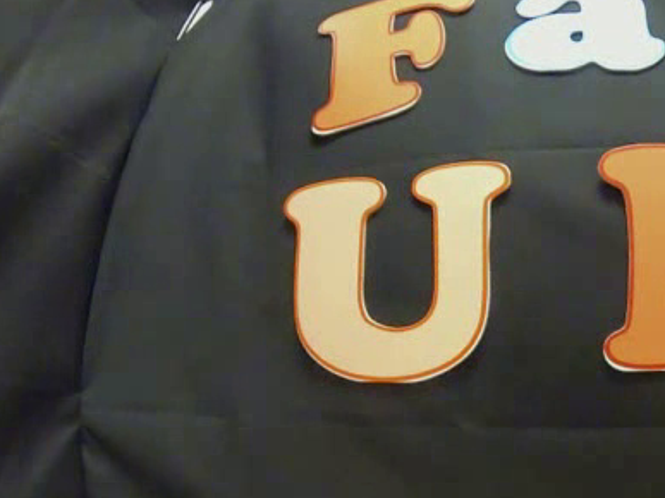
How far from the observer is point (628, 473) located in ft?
1.78

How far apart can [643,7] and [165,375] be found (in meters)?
1.04

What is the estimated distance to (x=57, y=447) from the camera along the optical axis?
0.70m

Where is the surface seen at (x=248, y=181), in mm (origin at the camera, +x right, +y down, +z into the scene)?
(-151, -135, 954)

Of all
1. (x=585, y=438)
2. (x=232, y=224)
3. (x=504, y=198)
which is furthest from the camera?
(x=232, y=224)

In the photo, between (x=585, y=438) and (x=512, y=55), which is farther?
(x=512, y=55)

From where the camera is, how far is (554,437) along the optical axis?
0.59m

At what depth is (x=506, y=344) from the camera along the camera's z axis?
650 mm

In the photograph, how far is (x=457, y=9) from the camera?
3.075ft

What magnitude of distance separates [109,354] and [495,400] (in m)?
0.59

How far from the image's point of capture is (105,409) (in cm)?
77.1

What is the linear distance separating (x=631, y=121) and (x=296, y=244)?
54.0 centimetres

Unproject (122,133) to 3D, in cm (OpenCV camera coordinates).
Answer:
(-41.8, -26.1, 99.8)

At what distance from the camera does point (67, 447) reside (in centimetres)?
72.2

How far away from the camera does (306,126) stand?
96.2cm

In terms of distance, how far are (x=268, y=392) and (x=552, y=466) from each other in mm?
408

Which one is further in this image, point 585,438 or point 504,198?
point 504,198

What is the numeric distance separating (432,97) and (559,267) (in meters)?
0.40

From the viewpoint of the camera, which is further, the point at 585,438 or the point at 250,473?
the point at 250,473

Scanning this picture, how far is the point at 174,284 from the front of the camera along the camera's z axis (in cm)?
86.9

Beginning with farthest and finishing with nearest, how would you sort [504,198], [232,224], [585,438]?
[232,224]
[504,198]
[585,438]

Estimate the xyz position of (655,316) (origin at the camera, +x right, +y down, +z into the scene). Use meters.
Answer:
(0.391, 0.086, 0.582)

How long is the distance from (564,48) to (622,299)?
49.6 cm
